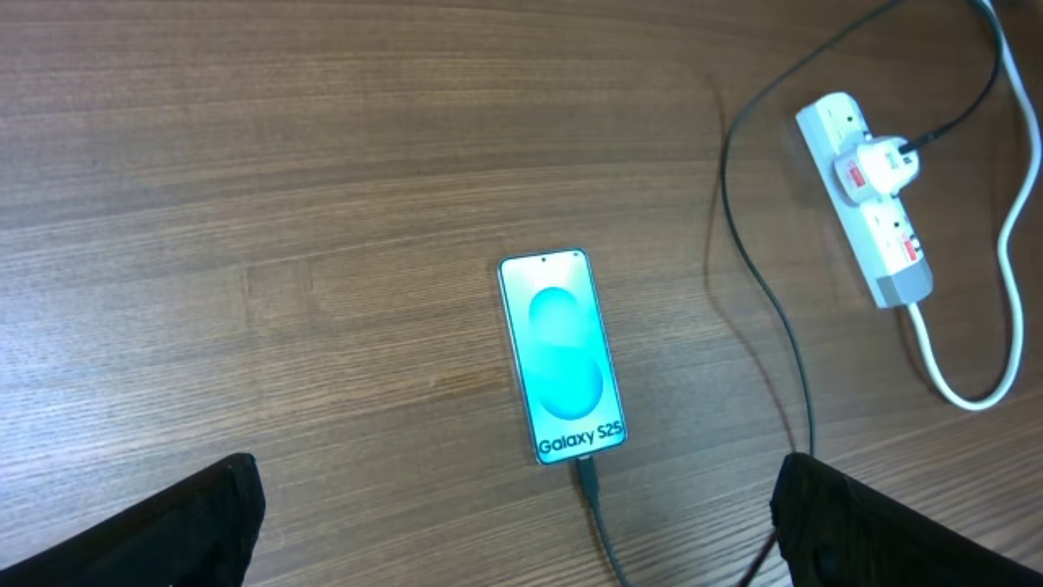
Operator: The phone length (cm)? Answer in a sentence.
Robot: At its longest, the phone measures roughly 14.4 centimetres.
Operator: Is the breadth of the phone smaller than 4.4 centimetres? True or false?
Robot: false
